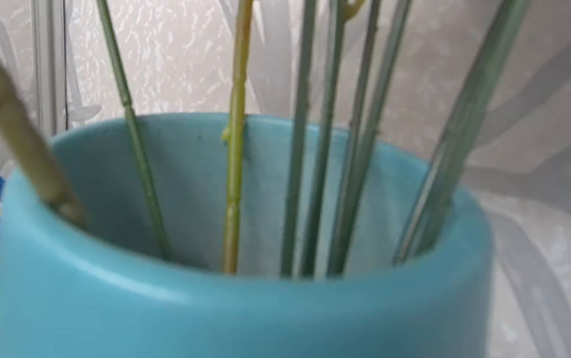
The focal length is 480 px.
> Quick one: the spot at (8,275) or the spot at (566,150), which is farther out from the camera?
The spot at (566,150).
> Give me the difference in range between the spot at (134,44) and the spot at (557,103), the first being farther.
Roughly 0.228 m.
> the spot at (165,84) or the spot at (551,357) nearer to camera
The spot at (551,357).
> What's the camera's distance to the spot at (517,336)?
Roughly 0.278 m.
